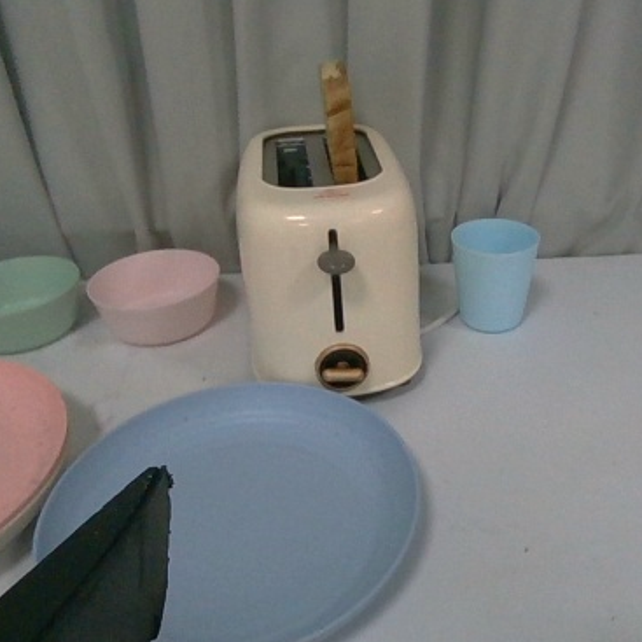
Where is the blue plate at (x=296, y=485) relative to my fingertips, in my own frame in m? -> left 0.057m; down 0.257m; forward 0.264m
